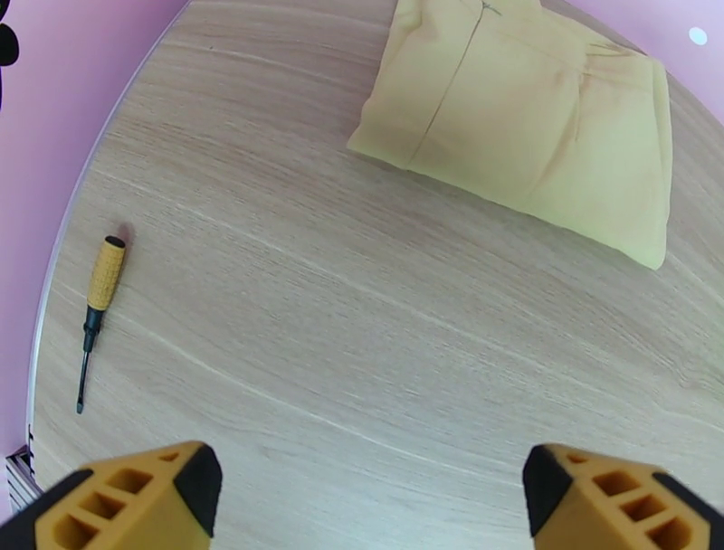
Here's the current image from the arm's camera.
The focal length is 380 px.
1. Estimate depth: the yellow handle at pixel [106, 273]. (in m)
0.23 m
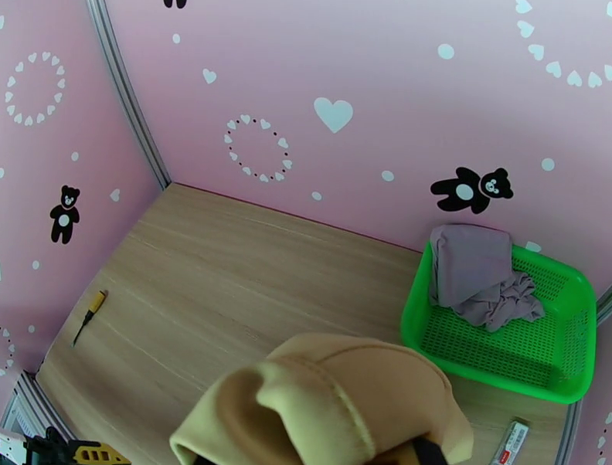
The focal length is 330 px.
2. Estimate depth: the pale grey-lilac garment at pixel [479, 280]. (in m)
0.50 m
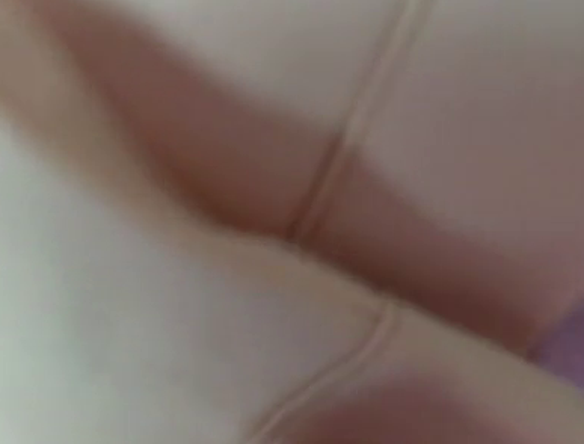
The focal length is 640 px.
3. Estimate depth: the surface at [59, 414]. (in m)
0.10 m
